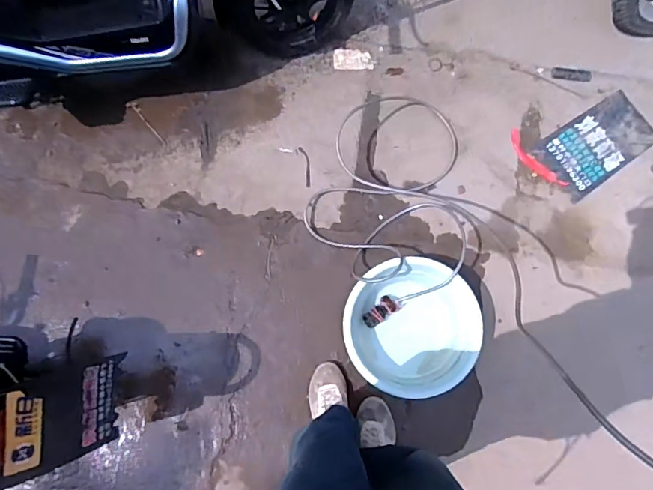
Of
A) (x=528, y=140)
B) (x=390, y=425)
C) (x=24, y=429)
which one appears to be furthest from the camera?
(x=528, y=140)

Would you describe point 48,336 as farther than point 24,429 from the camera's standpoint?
Yes

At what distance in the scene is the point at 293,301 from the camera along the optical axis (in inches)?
53.68

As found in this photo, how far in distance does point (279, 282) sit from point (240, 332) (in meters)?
0.18

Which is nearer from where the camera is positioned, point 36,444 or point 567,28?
point 36,444

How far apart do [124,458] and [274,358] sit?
1.535 ft

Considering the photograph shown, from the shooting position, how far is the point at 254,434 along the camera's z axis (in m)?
1.30

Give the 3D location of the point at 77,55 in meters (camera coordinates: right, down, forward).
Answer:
(-0.627, -0.477, 1.216)

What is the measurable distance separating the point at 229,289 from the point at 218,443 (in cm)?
41.7

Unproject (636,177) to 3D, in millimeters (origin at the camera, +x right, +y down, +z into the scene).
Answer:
(909, -196, 1348)

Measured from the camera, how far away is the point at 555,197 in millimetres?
1364

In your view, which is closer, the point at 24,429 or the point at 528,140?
the point at 24,429

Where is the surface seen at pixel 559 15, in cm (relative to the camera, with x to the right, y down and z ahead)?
(71.7, -70.7, 142.8)

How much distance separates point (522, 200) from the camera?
1369 millimetres

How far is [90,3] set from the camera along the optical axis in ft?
4.00

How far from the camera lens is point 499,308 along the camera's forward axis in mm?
1320

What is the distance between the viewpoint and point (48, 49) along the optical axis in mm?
1217

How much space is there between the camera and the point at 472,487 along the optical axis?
1.25 m

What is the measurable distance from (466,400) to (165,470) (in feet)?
2.73

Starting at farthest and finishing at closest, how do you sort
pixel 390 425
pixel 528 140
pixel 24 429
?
pixel 528 140
pixel 390 425
pixel 24 429

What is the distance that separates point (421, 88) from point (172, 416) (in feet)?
3.93

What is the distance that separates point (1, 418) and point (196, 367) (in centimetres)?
49.5

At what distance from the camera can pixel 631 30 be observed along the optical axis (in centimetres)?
130.9
